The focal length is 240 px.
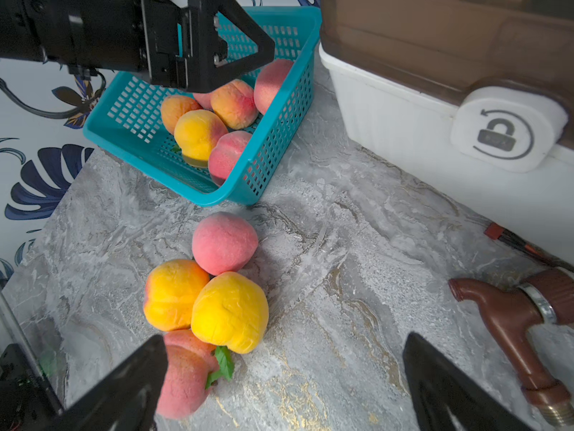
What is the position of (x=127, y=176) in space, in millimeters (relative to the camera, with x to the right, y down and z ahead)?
(-323, -75, 489)

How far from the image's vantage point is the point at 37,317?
445 millimetres

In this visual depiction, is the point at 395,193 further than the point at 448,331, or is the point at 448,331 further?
the point at 395,193

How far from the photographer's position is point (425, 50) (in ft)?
0.504

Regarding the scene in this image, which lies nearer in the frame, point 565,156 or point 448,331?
point 565,156

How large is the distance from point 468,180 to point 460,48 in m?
0.110

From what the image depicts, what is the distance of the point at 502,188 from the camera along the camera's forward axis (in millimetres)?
186

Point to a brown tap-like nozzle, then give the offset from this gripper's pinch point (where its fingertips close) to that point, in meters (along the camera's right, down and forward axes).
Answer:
[512,317], offset (0.185, 0.029, 0.103)

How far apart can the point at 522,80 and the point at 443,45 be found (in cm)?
4.6

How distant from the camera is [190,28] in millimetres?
190

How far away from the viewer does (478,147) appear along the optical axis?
0.155m

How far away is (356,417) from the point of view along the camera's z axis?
0.234 metres

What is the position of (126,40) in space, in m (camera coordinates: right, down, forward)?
(-0.131, -0.133, 0.194)

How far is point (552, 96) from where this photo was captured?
0.117 m

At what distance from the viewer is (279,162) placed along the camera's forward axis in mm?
362

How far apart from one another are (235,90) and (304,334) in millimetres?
320

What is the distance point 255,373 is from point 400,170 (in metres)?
0.281

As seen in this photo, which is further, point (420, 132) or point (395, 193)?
point (395, 193)
